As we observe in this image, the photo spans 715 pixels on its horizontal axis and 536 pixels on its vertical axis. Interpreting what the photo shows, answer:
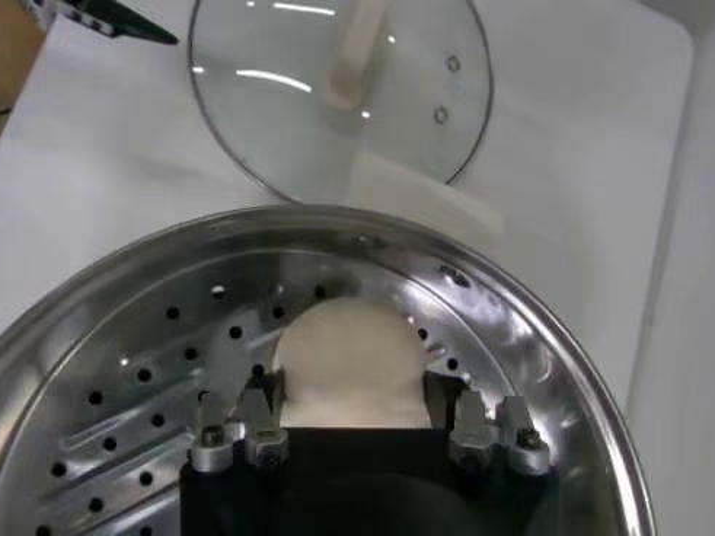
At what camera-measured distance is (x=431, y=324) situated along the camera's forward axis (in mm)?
264

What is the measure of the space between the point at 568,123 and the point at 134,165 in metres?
0.42

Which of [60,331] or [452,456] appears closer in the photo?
[452,456]

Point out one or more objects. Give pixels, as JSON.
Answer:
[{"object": "bun", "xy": [348, 361]}]

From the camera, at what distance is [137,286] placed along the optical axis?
0.777 feet

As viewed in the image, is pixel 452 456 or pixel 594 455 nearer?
pixel 452 456

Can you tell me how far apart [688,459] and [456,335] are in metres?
0.29

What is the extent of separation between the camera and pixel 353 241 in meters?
0.25

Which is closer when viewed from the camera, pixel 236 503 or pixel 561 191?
pixel 236 503

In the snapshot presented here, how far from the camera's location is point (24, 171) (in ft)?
1.22

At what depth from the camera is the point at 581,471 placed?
0.828 feet

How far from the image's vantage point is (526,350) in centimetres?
25.7

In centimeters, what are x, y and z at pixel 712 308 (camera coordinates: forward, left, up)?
(43.6, -31.0, -3.5)

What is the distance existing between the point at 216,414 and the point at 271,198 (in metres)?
0.29

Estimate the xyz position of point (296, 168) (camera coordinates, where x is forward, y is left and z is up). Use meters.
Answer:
(0.424, 0.054, 0.088)

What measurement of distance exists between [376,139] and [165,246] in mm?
262

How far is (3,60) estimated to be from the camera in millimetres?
1019

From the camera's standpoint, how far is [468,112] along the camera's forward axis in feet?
1.55
